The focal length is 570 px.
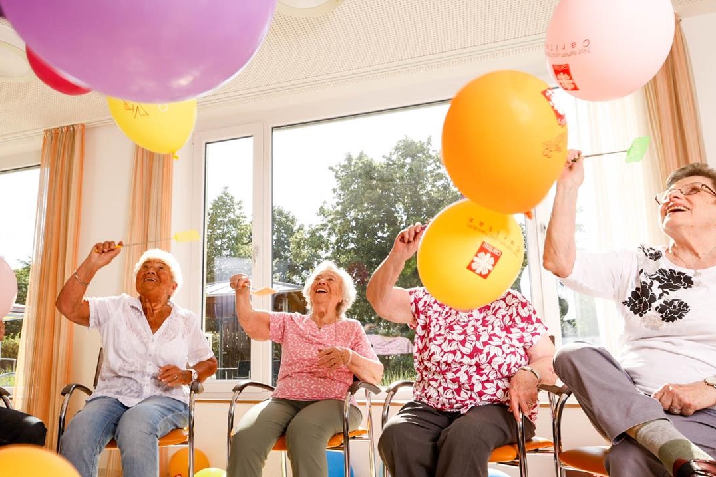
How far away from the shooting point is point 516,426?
1.63 metres

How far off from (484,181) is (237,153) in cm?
289

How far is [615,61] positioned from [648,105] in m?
1.85

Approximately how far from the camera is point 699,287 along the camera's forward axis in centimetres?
156

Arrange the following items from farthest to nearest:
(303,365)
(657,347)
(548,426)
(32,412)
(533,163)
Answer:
1. (32,412)
2. (548,426)
3. (303,365)
4. (657,347)
5. (533,163)

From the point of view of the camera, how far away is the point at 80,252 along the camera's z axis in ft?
12.2

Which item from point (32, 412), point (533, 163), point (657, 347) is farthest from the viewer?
point (32, 412)

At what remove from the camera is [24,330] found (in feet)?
11.7

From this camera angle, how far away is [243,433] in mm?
1827

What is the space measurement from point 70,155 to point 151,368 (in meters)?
2.45

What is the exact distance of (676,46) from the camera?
3.02 meters

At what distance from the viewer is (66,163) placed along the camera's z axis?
3850 mm

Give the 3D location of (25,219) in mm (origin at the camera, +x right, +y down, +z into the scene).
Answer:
(-2567, -139, 4195)

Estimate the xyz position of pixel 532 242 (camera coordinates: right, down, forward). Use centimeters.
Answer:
(96, 4, 327)

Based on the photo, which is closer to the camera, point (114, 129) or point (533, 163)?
point (533, 163)

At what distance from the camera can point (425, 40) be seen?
3233mm

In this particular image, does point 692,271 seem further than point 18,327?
No

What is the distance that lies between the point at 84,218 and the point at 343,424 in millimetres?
2748

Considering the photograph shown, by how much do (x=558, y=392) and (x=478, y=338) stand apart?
28cm

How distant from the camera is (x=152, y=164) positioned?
3700 millimetres

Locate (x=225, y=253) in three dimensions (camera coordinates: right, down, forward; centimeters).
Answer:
(-89, 11, 370)

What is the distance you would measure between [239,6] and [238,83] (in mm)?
2858

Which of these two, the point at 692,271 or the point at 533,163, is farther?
the point at 692,271
